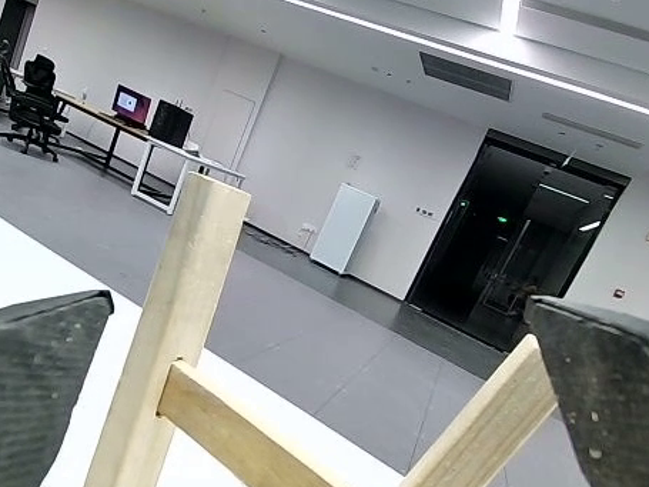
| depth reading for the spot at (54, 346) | 7 cm |
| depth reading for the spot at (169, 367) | 21 cm |
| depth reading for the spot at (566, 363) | 8 cm |
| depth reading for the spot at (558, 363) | 8 cm |
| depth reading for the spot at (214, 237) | 22 cm |
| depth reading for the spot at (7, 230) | 67 cm |
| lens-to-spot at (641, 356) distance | 6 cm |
